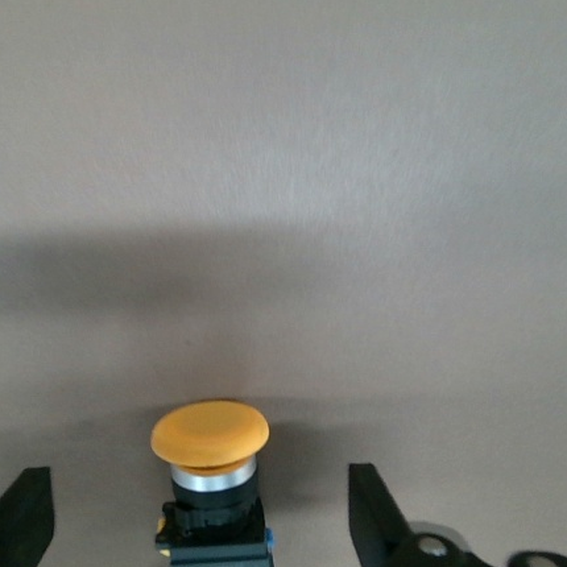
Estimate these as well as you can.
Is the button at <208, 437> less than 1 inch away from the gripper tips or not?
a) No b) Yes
b)
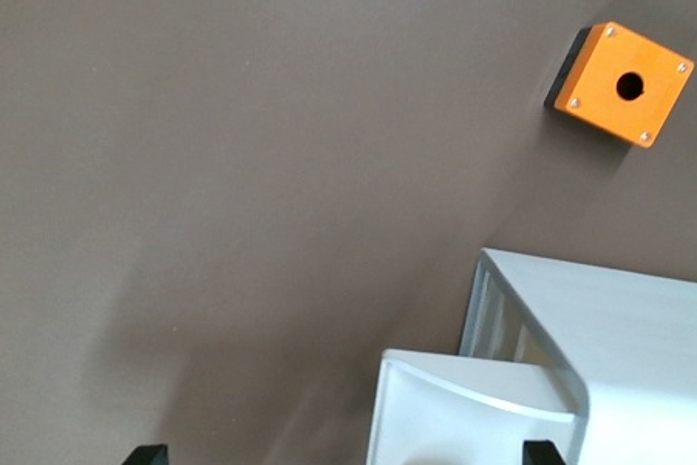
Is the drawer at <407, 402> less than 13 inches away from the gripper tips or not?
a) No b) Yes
b)
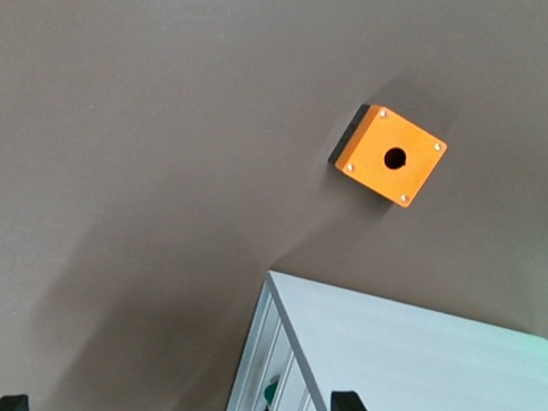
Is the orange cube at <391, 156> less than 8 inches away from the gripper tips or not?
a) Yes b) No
b)
